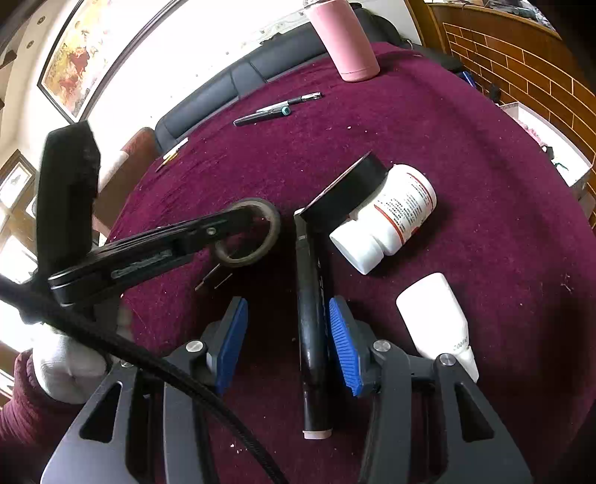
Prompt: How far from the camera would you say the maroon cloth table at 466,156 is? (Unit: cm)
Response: 12.3 cm

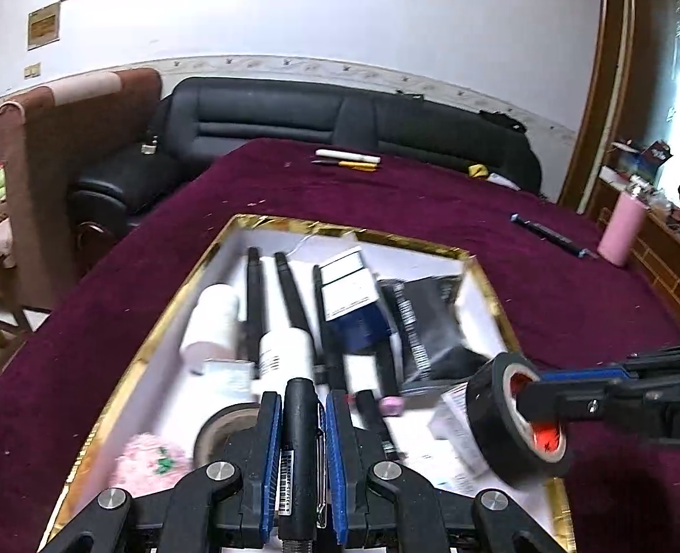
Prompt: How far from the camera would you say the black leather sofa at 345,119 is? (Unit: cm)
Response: 141.5 cm

